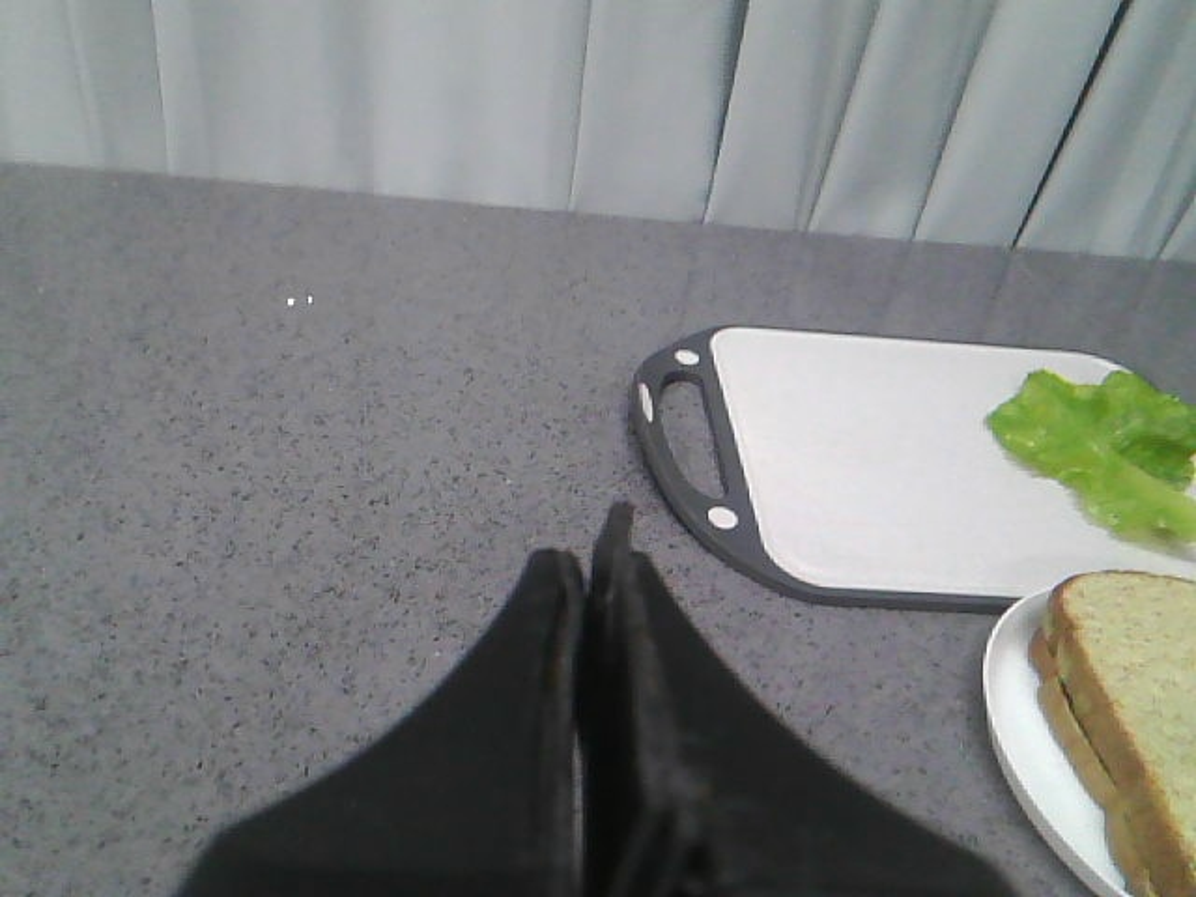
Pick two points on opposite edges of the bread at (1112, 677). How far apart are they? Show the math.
Actual size: about 12.4 cm
Opposite edges: (1112, 572), (1112, 854)
Size in pixels = 854 - 572 = 282 px
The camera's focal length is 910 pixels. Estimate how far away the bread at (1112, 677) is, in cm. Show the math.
Depth = focal length * actual size / size in pixels = 910 * 12.4 / 282 = 40.0 cm
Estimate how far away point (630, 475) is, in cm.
49.7
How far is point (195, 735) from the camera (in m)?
0.346
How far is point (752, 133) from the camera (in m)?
0.727
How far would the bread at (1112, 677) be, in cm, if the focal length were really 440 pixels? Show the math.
Depth = focal length * actual size / size in pixels = 440 * 12.4 / 282 = 19.3 cm
